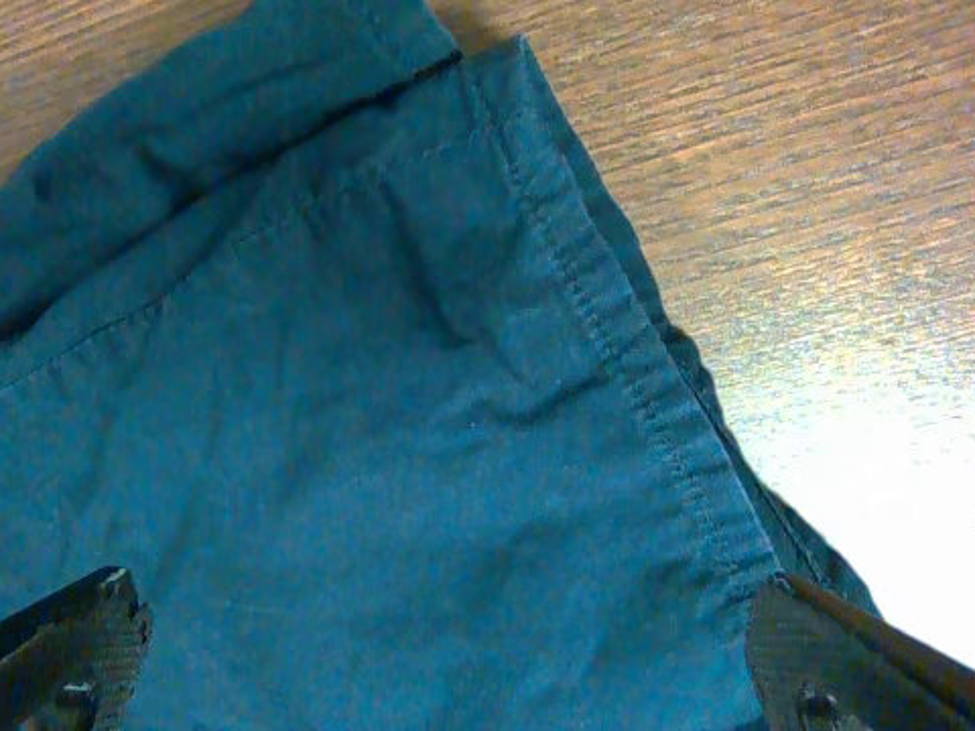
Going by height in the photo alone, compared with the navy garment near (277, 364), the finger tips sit lower.
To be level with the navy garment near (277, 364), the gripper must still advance 8.5 centimeters.
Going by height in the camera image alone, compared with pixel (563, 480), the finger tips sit lower.
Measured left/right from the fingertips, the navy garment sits 4.4 centimeters left.
